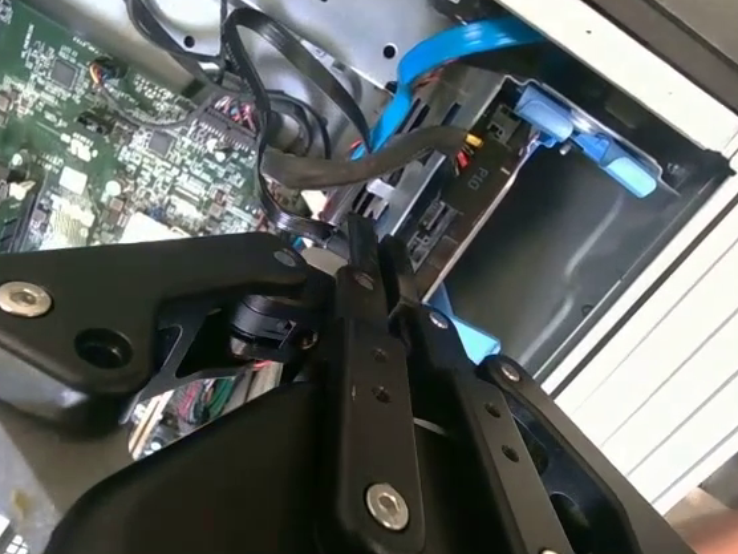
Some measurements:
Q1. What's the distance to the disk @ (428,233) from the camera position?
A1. About 17.3 cm

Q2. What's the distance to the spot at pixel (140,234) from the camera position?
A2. About 30.4 cm

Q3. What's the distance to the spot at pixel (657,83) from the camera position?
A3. About 13.6 cm

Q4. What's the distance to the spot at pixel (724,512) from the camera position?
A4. About 63.4 cm

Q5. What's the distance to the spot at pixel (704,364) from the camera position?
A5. About 37.8 cm

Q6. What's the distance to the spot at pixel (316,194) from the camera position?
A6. About 24.5 cm

